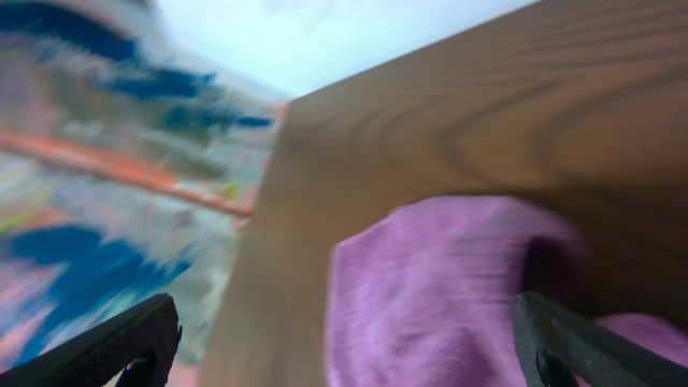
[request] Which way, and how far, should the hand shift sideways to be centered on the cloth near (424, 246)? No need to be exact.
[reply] Just about 6 cm right.
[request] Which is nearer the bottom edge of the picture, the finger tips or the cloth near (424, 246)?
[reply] The finger tips are nearer the bottom of the picture than the cloth near (424, 246).
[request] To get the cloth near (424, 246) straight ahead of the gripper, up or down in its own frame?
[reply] Go down.
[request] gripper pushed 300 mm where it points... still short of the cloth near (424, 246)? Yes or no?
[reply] No
